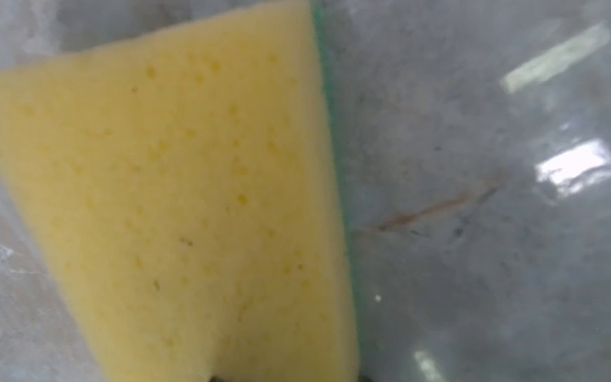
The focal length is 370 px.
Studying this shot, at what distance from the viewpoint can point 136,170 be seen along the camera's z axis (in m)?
0.070

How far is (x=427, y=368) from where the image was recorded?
0.094 metres

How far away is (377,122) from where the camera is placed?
0.076 meters

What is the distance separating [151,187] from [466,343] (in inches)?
3.06

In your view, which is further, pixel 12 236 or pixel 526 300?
pixel 12 236

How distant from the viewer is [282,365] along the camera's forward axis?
0.255ft

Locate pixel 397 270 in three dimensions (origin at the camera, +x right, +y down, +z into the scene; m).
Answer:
(0.021, 0.017, 0.087)

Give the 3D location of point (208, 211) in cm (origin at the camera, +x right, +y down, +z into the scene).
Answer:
(-1.8, 0.3, 6.9)

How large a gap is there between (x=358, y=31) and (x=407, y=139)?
2.2 centimetres

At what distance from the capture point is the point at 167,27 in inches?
3.19

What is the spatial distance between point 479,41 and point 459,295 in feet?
0.165

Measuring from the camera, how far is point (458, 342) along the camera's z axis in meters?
0.089

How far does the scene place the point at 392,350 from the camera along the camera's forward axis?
96 millimetres

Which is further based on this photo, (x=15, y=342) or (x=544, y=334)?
(x=15, y=342)

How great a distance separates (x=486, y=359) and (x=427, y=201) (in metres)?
0.040

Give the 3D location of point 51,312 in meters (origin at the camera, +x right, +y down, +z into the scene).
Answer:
(-0.095, 0.042, 0.135)

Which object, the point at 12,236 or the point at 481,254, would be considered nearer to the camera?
the point at 481,254

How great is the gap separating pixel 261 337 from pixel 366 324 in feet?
0.102

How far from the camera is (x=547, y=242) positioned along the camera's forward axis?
0.246ft

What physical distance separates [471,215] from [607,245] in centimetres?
2.4

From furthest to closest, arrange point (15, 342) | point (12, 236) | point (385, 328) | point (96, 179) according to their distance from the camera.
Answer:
1. point (15, 342)
2. point (12, 236)
3. point (385, 328)
4. point (96, 179)

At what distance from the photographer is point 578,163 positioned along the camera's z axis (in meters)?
0.068

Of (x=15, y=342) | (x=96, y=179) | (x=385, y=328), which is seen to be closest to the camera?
(x=96, y=179)
